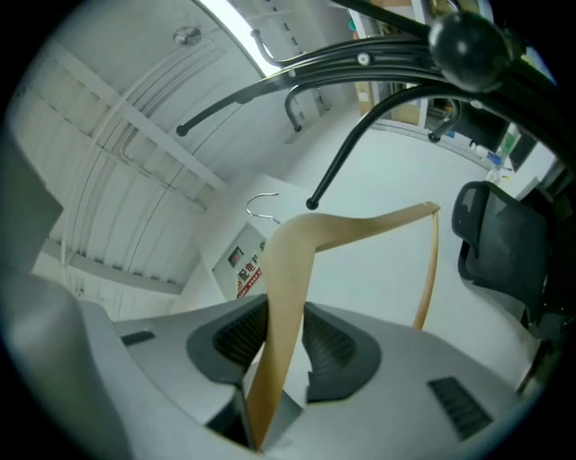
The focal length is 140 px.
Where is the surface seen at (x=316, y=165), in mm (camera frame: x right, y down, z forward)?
(283, -584, 1188)

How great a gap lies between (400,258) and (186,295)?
6.711 feet

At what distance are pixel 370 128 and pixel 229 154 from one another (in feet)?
5.033

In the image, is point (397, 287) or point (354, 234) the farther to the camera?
point (397, 287)

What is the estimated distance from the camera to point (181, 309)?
131.5 centimetres

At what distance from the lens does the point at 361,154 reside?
1.004 meters

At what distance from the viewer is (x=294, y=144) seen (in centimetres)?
154.0

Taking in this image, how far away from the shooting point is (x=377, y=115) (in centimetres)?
10.1

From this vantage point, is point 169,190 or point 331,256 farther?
point 169,190

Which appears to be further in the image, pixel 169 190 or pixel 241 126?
pixel 241 126

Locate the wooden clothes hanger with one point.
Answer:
(288, 270)

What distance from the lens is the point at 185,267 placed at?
157.6 cm

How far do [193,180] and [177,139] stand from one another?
0.432 meters

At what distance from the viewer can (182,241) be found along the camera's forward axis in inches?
55.66

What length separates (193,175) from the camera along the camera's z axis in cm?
120.0

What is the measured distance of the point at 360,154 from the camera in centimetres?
101.4

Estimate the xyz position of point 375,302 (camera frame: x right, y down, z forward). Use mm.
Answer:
(361, 300, 450)

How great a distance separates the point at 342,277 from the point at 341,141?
131.2 cm
